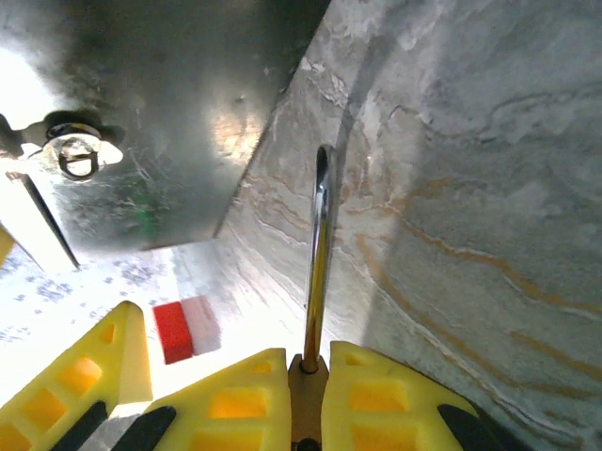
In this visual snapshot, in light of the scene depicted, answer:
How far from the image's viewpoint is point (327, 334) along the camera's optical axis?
109 mm

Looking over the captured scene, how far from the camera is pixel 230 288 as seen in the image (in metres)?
0.202

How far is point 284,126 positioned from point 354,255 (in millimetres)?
47

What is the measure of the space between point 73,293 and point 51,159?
0.634 m

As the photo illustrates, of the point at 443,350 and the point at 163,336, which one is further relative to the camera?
the point at 163,336

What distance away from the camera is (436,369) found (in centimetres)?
7.1

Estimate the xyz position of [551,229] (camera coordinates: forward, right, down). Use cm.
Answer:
(4.8, 3.3, 0.0)

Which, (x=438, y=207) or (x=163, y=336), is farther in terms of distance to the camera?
(x=163, y=336)

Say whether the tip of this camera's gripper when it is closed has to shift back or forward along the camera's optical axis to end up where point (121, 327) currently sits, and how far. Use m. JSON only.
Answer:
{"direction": "forward", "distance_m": 0.033}

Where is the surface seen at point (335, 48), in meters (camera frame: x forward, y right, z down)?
(0.082, 0.007, -0.040)

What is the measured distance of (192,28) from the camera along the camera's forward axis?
0.076 m

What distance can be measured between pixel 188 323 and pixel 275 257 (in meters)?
0.282

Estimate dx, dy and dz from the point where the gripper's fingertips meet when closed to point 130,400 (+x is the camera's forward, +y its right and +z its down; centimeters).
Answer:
(2.3, -5.6, 2.1)

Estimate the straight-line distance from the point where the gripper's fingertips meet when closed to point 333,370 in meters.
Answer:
0.019

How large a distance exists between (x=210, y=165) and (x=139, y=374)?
7.8 centimetres

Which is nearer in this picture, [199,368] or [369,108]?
[369,108]

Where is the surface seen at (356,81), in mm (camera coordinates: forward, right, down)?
(78, 12, -31)

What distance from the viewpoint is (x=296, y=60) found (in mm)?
96

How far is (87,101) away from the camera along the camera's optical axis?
8.4 centimetres

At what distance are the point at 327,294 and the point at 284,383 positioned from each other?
37 mm

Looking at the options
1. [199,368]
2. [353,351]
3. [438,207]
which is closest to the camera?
[438,207]

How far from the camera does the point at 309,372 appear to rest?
3.38 inches

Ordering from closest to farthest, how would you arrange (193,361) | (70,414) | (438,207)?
(438,207)
(70,414)
(193,361)

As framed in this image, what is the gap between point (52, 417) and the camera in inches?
4.22

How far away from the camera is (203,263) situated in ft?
0.843

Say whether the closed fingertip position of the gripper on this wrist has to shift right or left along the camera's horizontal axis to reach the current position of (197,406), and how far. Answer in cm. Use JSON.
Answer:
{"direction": "left", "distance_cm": 1.9}
